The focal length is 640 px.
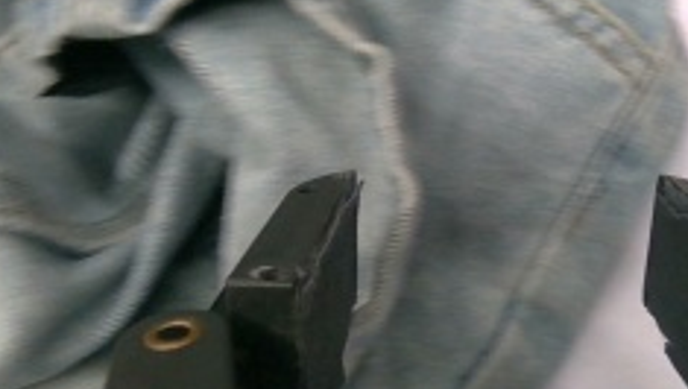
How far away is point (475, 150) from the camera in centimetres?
15.8

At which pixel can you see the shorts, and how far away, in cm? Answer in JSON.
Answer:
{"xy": [554, 42], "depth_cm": 15.3}

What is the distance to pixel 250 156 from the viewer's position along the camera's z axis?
14.4cm

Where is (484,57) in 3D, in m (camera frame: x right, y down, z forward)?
(0.037, -0.036, 0.161)

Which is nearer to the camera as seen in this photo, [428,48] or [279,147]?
[279,147]

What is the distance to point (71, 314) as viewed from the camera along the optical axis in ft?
0.479

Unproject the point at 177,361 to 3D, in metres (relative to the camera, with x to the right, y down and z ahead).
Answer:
(-0.016, 0.016, 0.066)

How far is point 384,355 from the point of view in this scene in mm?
153

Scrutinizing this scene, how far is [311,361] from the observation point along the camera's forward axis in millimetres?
74

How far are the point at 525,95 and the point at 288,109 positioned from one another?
0.059 meters

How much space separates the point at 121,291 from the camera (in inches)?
6.18

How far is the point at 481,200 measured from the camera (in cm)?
15.7

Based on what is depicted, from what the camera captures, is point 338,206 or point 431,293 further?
point 431,293

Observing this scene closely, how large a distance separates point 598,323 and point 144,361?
12.0 centimetres

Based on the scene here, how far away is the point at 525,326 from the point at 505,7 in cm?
8.2

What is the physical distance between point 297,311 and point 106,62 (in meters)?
0.141

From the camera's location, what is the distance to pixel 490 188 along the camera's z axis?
157 mm

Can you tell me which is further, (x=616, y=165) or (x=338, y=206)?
(x=616, y=165)
